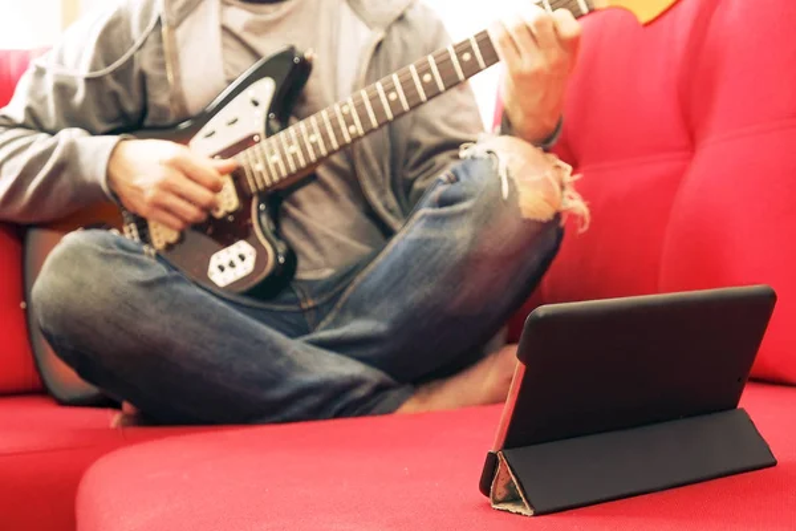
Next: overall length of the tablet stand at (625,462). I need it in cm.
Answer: That's around 21.4 centimeters.
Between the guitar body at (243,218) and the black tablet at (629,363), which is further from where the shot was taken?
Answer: That's the guitar body.
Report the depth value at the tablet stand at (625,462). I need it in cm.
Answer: 106.8 centimeters or so.
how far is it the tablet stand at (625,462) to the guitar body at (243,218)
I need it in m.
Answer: I'd say 0.732 meters.
